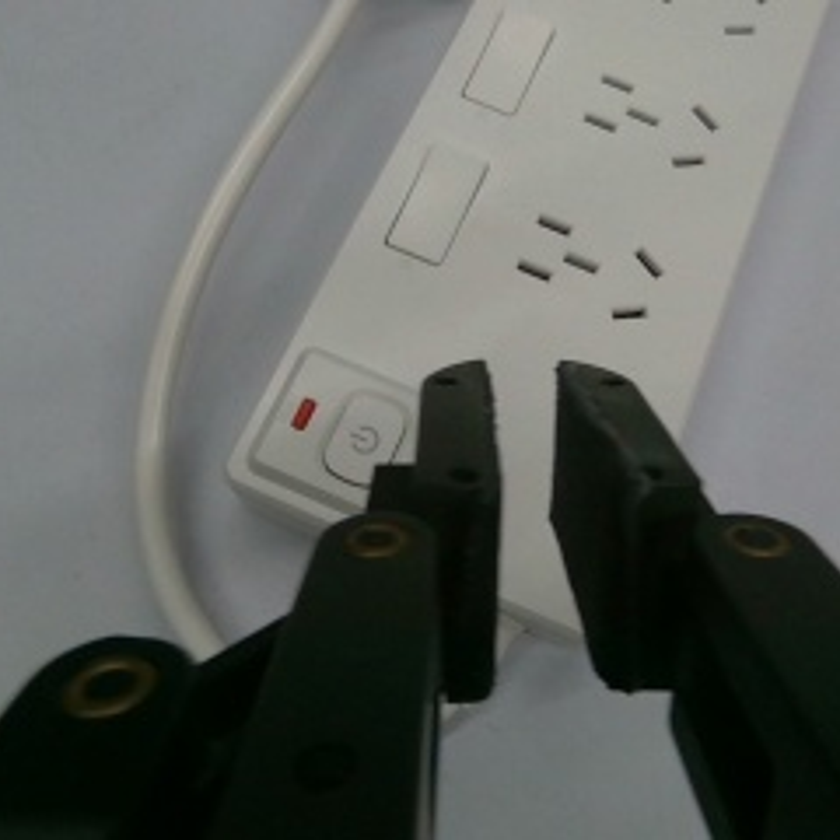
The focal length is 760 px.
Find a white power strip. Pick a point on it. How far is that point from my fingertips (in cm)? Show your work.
Where the fingertips would meet: at (537, 433), depth ≈ 11.2 cm
White power strip: at (544, 246), depth ≈ 17.2 cm
Forward = object depth − fingertip depth = 17.2 − 11.2 = 6.0 cm
Right of the fingertips ≈ 0.7 cm
Down from the fingertips ≈ -4.1 cm
Straight-line distance = √(forward² + right² + down²) = √(6.0² + 0.7² + (-4.1)²) = 7.3 cm
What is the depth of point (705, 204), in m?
0.179
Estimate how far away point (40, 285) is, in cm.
18.6
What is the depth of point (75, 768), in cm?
5.2
